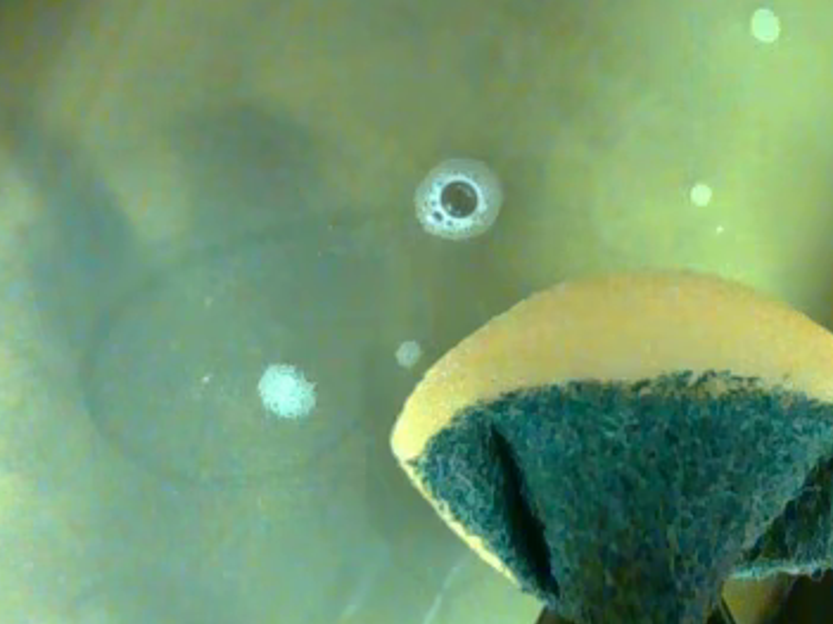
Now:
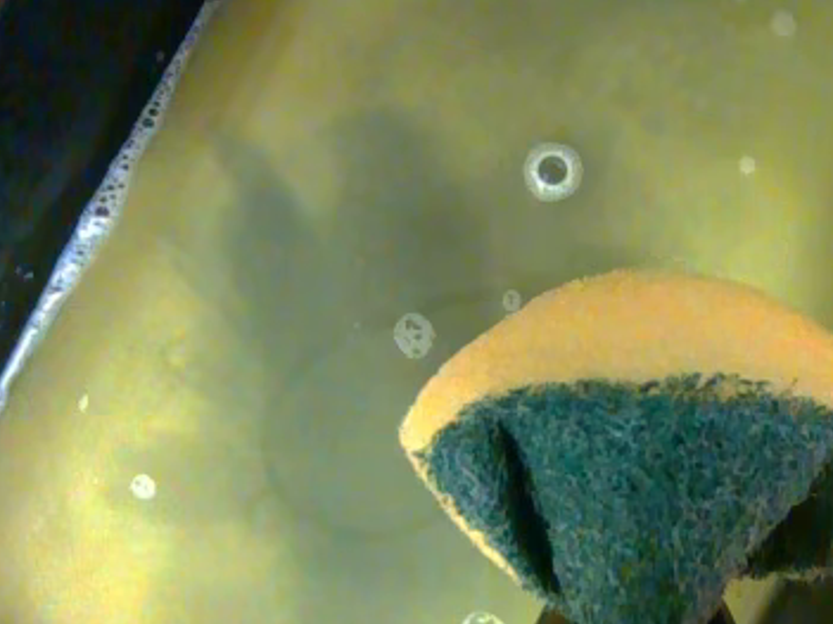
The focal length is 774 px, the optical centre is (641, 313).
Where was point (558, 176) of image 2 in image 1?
[467, 207]
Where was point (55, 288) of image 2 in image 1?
out of view
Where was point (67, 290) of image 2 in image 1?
out of view
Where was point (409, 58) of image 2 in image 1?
[281, 38]
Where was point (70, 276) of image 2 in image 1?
out of view
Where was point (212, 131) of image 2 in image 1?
[4, 124]
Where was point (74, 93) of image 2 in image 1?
out of view
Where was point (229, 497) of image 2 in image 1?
[45, 593]
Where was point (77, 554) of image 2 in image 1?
out of view
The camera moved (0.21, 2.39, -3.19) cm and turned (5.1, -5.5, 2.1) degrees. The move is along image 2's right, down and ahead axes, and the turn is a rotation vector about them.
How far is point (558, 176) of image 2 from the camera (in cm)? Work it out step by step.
Match in image 1: (467, 207)
Lens distortion: small
Corrected for the turn = (467, 207) rotated by (-5.1, 5.5, -2.1) degrees = (542, 283)
Shift in y = 283 − 176 = 107 px
Pixels from centre = 283 − 313 = -30 px
Depth = (focal length × move down − pixels from centre × move ahead) ÷ shift = (774 × 2.39 − (-30) × (-3.19)) ÷ 107 = (1849.86 − 95.7) ÷ 107 = 1754.16 ÷ 107 = 16.4 cm
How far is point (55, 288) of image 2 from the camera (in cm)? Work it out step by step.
Match in image 1: out of view, so can't triangulate
Depth ≈ 16.5 cm
